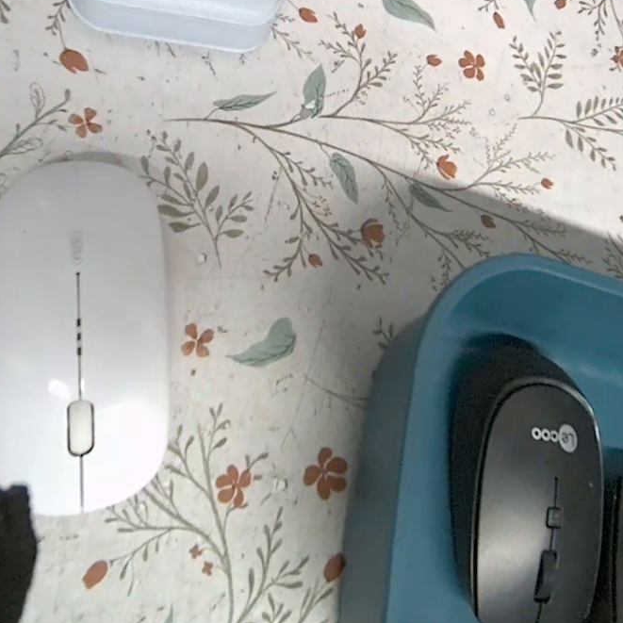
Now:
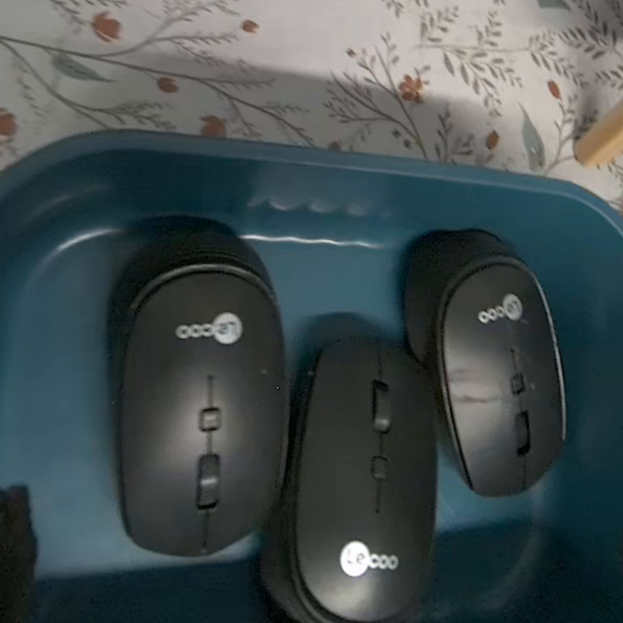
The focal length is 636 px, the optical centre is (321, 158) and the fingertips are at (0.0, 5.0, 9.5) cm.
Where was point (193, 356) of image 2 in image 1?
[542, 457]
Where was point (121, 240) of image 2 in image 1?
[457, 347]
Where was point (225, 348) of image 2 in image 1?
[566, 455]
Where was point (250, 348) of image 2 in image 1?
[581, 461]
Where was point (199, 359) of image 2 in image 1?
[546, 461]
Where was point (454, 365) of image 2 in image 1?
out of view
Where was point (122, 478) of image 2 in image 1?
[476, 554]
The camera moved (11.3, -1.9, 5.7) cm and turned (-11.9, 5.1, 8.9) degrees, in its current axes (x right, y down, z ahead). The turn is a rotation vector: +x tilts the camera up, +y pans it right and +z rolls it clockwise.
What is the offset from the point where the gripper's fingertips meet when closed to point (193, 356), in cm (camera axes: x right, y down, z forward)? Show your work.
Same point in image 1: (542, 457)
Lens distortion: small
With the camera's turn undone = (542, 457) rotated by (11.9, -5.1, -8.9) degrees = (498, 274)
Disparity in x = 498 - 193 = 305 px
Pixels from centre = 498 - 321 = 177 px
Depth = (focal length × move right - pixels from centre × move ahead) / disparity = (636 × 11.3 - 177 × 5.7) / 305 = (7186.8 - 1008.9) / 305 = 6177.9 / 305 = 20.3 cm
Right of the camera ≈ -4.1 cm
Down from the camera ≈ 5.9 cm
From the fingertips = (right, down, depth) - fingertips = (-4.1, 5.9, 20.3) - (0.0, 5.0, 9.5) = (-4.1, 0.9, 10.8) cm
Between the fingers? no
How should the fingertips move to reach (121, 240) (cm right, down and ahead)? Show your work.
Same point in image 1: (457, 347)
Lens distortion: small
With the camera's turn undone = (457, 347) rotated by (11.9, -5.1, -8.9) degrees = (411, 191)
Disparity in x = 411 - 121 = 290 px
Pixels from centre = 411 - 321 = 90 px
Depth = (focal length × move right - pixels from centre × move ahead) / disparity = (636 × 11.3 - 90 × 5.7) / 290 = (7186.8 - 513) / 290 = 6673.8 / 290 = 23.0 cm
Right of the camera ≈ -7.3 cm
Down from the camera ≈ 2.8 cm
From the fingertips = (right, down, depth) - fingertips = (-7.3, 2.8, 23.0) - (0.0, 5.0, 9.5) = (-7.3, -2.2, 13.5) cm
Between the fingers? no
